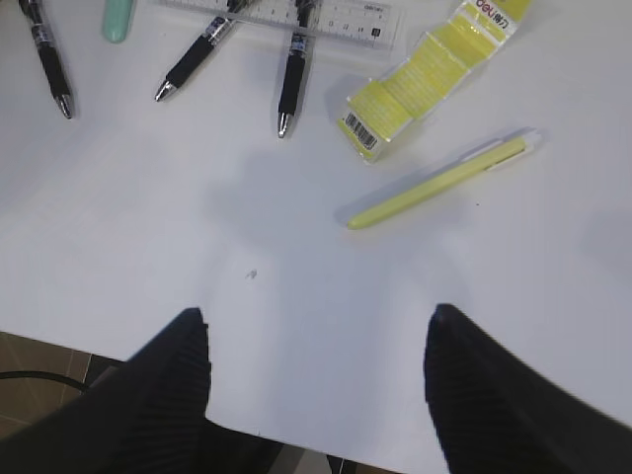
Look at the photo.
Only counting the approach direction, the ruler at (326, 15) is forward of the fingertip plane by 25 cm.
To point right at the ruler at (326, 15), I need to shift 1 cm to the right and 6 cm up.
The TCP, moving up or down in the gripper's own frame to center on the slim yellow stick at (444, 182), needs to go 3 cm down.
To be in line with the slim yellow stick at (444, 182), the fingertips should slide 8 cm to the right.
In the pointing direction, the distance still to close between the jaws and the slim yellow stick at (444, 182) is 18 cm.
